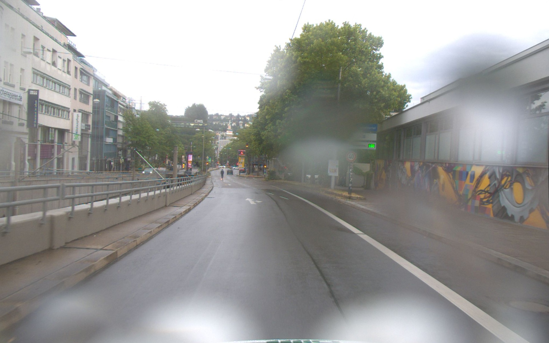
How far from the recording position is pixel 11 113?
46.4m

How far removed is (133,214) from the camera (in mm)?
12616

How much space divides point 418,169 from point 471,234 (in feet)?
63.5

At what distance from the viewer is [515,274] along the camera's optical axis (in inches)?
290

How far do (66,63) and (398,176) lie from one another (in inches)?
1933

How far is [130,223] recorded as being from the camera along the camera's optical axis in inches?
454

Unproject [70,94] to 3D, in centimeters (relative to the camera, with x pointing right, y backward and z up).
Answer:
(-2977, -6581, 1007)

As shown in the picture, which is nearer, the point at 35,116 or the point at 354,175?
the point at 35,116

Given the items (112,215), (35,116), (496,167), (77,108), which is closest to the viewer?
(112,215)

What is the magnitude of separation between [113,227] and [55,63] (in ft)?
183

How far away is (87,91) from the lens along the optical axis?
250ft

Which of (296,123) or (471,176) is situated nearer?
(471,176)

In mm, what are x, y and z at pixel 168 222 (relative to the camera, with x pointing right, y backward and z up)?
(-3012, -12591, -1403)

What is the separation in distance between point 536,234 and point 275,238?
6.58m

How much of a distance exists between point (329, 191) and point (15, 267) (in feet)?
90.7

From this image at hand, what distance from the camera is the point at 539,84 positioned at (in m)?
14.9

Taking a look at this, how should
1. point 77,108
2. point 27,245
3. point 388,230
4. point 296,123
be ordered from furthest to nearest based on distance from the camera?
point 77,108, point 296,123, point 388,230, point 27,245

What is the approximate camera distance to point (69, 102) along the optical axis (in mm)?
65029

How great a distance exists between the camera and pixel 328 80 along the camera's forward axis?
39092mm

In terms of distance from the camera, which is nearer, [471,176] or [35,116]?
[471,176]

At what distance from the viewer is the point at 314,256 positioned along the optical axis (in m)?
8.32

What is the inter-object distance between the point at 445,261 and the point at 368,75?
88.6 ft

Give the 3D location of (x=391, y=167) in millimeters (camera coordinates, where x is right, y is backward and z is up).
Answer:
(9601, -39411, 116)
